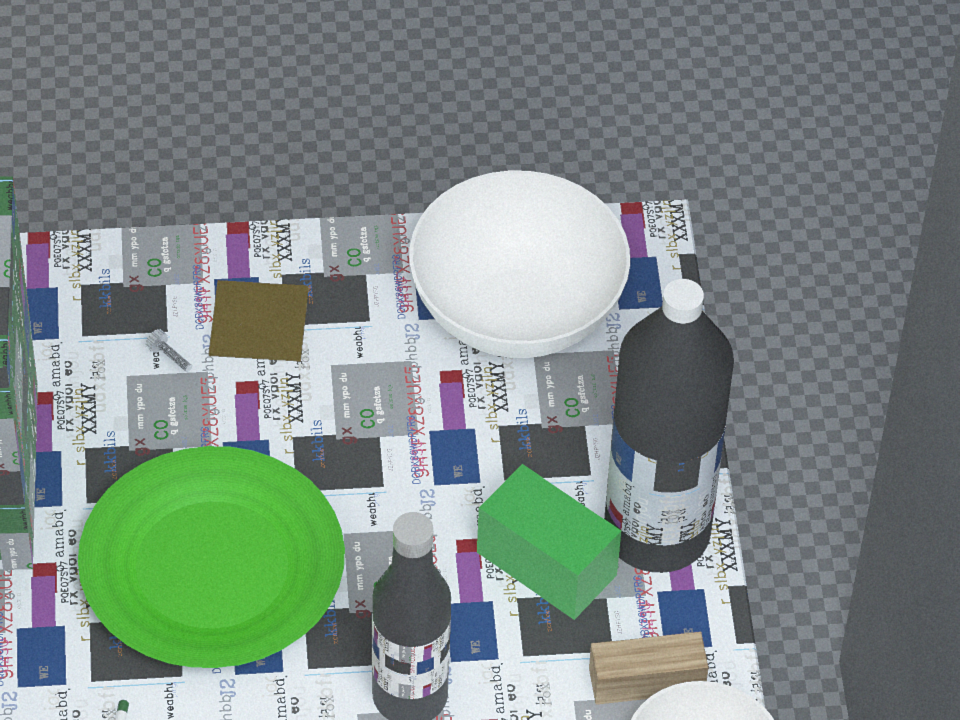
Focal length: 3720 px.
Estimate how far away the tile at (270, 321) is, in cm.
314.8
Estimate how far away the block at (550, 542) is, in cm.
303.7
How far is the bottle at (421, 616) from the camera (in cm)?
281.4
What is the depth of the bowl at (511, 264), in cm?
312.5
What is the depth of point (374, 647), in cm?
286.2
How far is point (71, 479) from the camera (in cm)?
305.0
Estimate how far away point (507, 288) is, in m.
3.17
